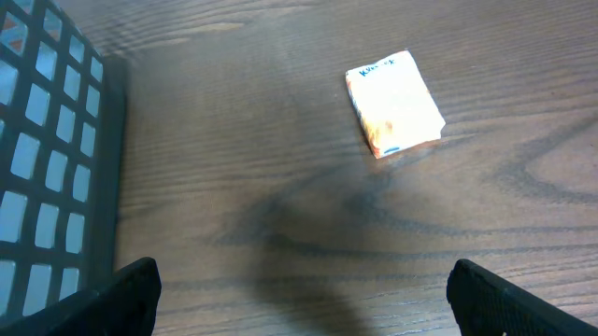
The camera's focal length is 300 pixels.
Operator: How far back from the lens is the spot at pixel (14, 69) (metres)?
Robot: Looks like 0.169m.
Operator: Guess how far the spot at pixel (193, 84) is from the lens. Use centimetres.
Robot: It's roughly 29.9cm from the lens.
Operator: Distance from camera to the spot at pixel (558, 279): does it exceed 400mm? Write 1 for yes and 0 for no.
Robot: 0
